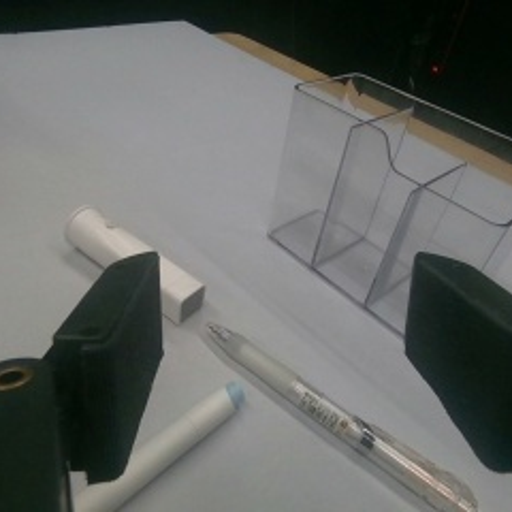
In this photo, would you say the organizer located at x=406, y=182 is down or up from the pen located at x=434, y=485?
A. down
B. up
B.
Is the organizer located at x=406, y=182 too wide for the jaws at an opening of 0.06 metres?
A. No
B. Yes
B.
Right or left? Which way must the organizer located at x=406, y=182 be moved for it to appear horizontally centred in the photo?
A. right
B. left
B.
